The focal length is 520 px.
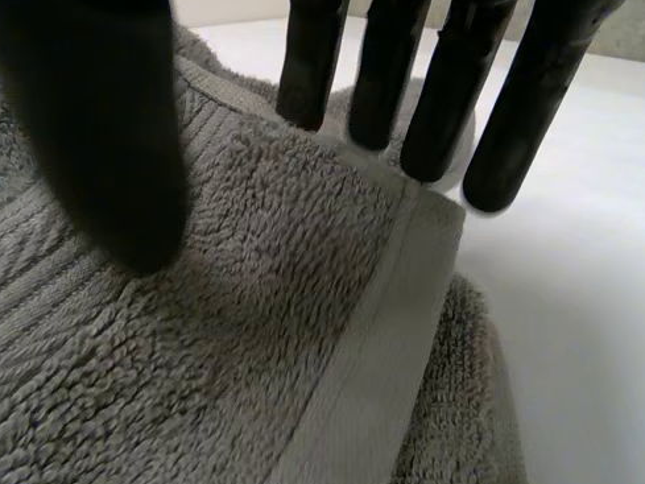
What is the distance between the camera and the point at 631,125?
35.1cm

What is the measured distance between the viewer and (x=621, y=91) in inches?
16.62

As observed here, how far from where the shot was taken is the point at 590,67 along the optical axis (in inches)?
19.70

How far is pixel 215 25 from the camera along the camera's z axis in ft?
2.385
